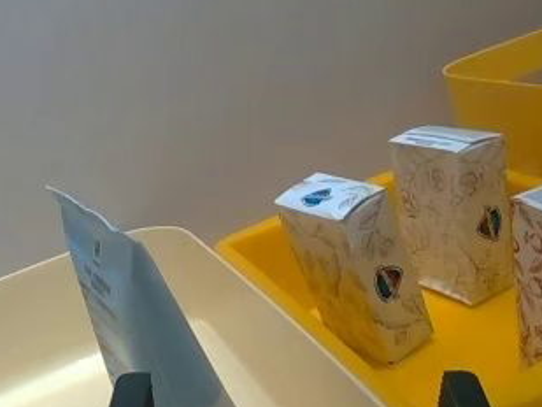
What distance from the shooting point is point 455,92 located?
49.7 centimetres

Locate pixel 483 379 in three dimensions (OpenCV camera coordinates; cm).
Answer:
(11.1, 9.2, 35.3)

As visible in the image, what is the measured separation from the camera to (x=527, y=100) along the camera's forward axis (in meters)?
0.427

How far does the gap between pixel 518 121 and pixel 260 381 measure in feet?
0.763

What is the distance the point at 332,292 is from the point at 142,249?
21.8 cm

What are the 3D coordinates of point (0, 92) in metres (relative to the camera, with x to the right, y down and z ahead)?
(-0.167, -0.068, 0.435)

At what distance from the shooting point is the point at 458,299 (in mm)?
421

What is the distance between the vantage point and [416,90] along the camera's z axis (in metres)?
0.548

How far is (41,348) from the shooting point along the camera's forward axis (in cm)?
46.3

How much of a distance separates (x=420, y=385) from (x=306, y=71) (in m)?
0.249

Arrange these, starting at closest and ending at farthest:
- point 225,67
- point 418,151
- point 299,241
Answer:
1. point 299,241
2. point 418,151
3. point 225,67

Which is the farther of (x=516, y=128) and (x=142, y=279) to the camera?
(x=516, y=128)

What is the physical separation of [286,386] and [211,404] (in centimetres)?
13.6

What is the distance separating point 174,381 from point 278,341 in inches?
5.36

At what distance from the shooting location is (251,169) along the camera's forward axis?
0.510 metres

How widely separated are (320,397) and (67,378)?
23.4cm

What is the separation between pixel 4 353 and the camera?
17.91 inches

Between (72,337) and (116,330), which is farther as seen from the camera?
(72,337)

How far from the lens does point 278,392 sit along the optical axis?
0.348m

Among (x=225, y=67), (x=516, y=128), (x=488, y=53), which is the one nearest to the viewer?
(x=516, y=128)

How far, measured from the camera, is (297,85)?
20.04 inches

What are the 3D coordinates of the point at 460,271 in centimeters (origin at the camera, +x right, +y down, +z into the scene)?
(11.4, 4.1, 41.3)
